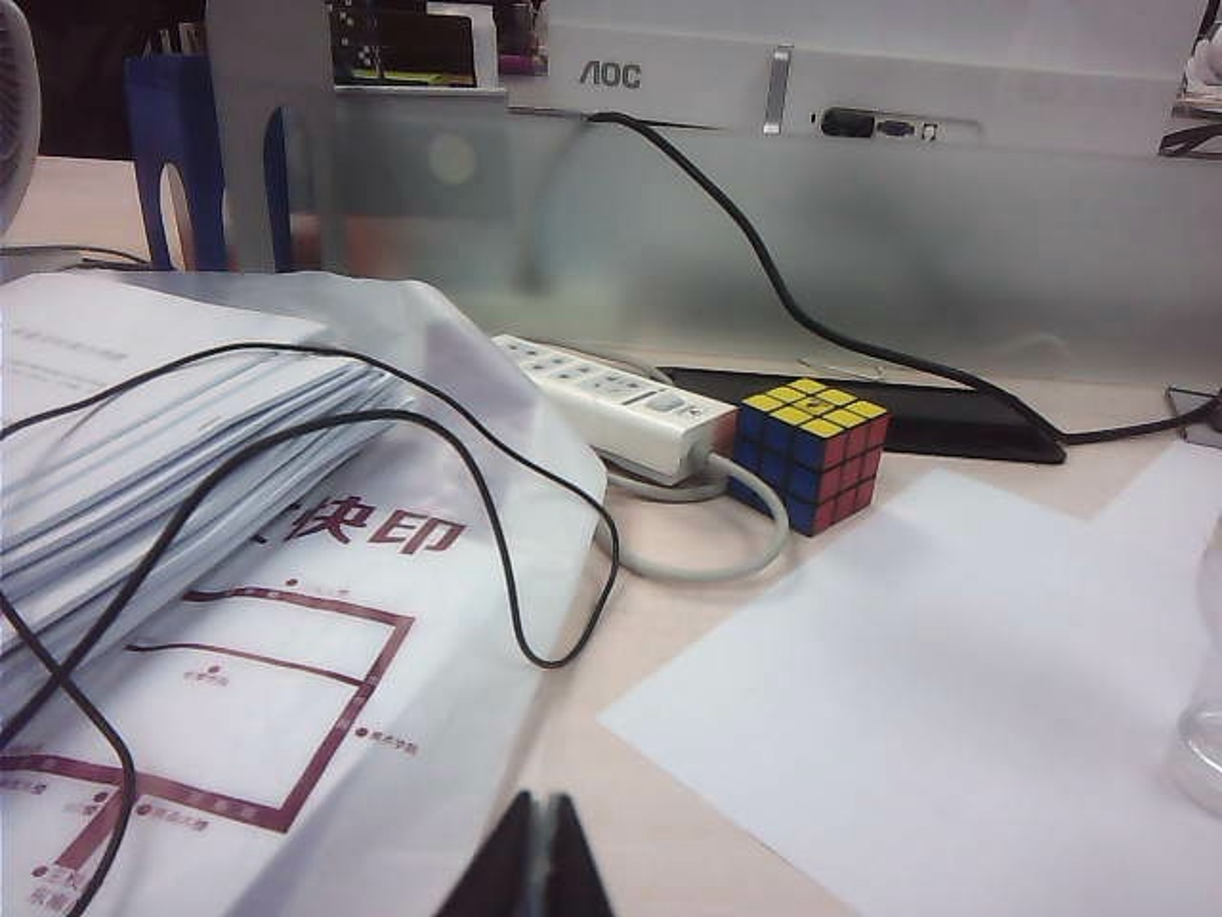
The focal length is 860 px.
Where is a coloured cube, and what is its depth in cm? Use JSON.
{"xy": [812, 438], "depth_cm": 42.8}
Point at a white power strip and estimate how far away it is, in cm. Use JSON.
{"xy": [655, 428], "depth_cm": 46.1}
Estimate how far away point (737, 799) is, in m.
0.297
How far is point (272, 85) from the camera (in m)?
0.527
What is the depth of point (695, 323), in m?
0.672
